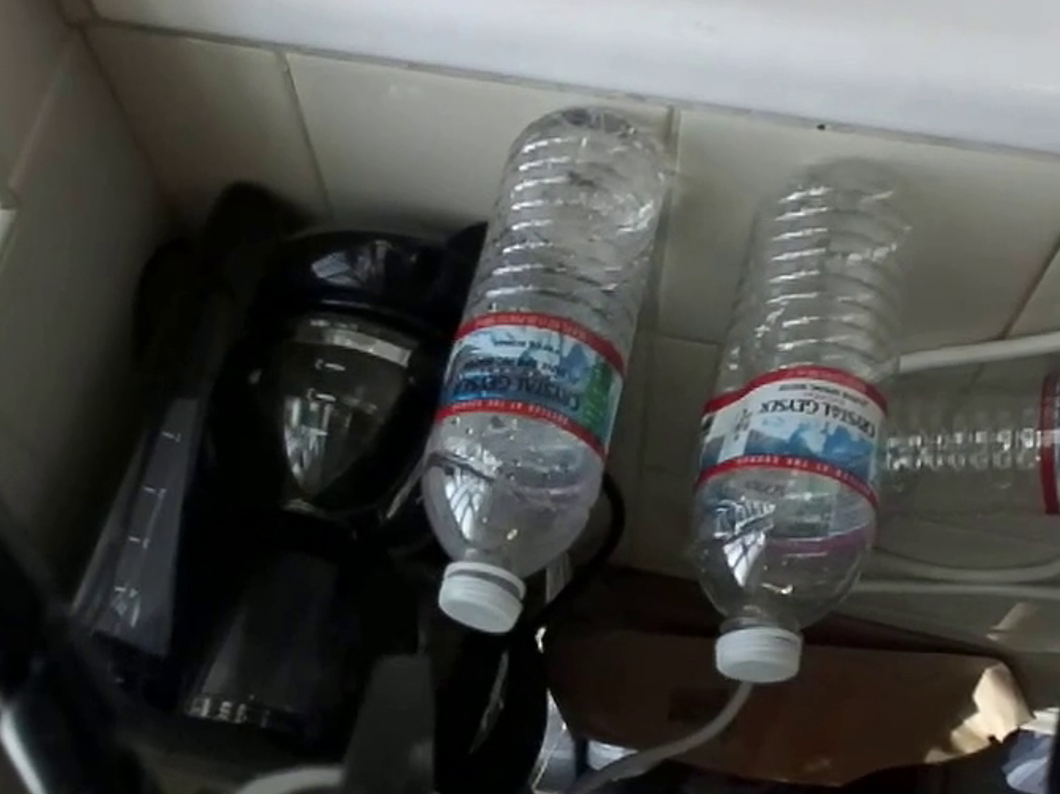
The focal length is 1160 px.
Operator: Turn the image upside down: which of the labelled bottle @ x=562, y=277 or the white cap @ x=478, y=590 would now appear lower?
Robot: The labelled bottle
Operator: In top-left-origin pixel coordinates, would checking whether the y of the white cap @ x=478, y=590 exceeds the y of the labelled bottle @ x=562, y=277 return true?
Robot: Yes
